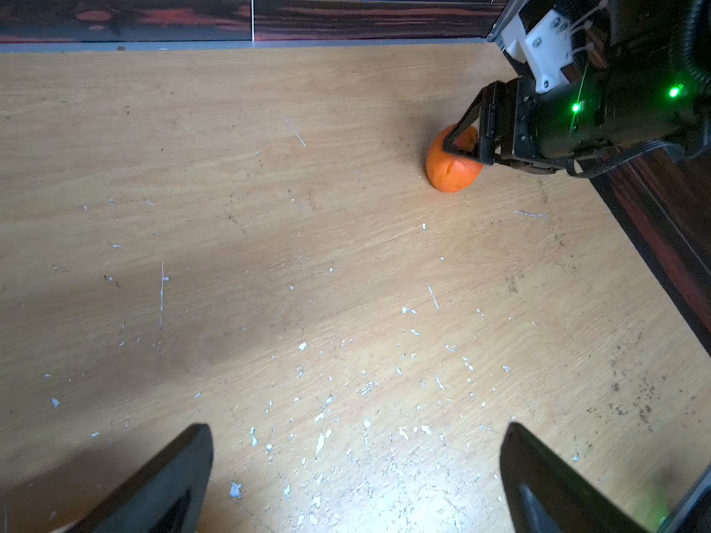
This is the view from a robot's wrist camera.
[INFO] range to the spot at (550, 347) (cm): 37.8
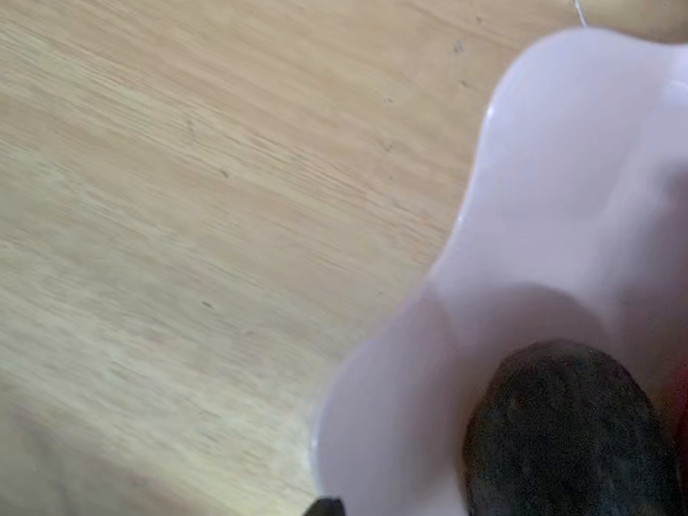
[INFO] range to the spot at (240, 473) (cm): 19.5
